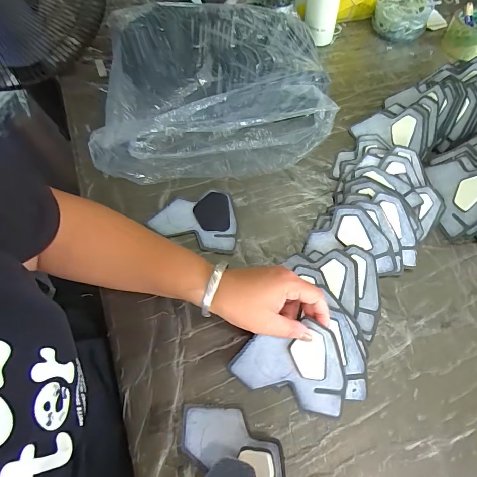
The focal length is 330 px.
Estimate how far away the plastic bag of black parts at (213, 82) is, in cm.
51.6
